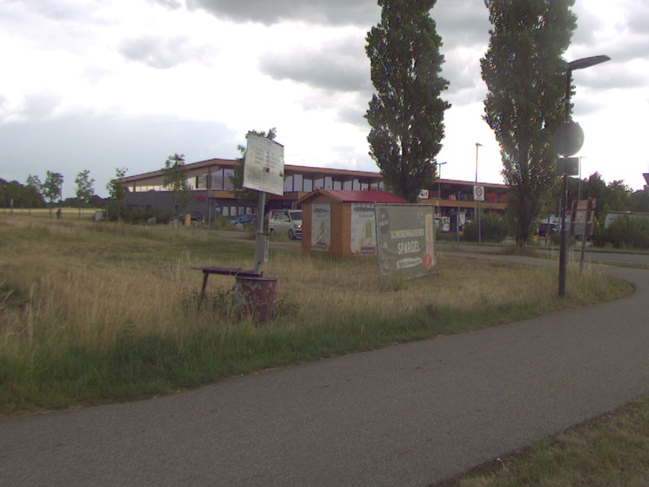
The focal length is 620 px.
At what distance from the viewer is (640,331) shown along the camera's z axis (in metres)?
7.97

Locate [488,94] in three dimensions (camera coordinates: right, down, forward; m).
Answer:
(6.49, -5.68, 24.09)

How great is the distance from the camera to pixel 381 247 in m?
13.8

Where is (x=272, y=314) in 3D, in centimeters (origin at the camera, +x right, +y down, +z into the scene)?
(-67, 89, 818)

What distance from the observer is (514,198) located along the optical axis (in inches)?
962

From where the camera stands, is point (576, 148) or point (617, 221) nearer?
point (576, 148)

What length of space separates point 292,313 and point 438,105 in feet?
75.3

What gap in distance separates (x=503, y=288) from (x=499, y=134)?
13.3 meters

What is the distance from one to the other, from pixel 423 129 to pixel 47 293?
2044 cm

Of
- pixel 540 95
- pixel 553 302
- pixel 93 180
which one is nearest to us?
pixel 553 302

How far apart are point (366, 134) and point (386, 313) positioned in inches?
916

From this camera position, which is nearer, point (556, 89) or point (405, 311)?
point (405, 311)

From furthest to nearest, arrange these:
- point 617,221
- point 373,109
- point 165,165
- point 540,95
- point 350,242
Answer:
1. point 165,165
2. point 617,221
3. point 373,109
4. point 540,95
5. point 350,242

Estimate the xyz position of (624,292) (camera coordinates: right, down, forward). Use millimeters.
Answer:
(5901, 919, 12018)

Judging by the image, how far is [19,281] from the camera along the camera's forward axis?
1408 centimetres

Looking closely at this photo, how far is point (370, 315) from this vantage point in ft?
26.9

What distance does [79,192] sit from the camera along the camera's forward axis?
74843 mm

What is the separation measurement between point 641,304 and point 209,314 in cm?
755

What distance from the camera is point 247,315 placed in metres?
7.06

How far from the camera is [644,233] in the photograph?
33.9 m

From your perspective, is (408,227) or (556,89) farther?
(556,89)

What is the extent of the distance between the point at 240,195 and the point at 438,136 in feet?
54.9

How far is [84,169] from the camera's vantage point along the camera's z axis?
75.1m
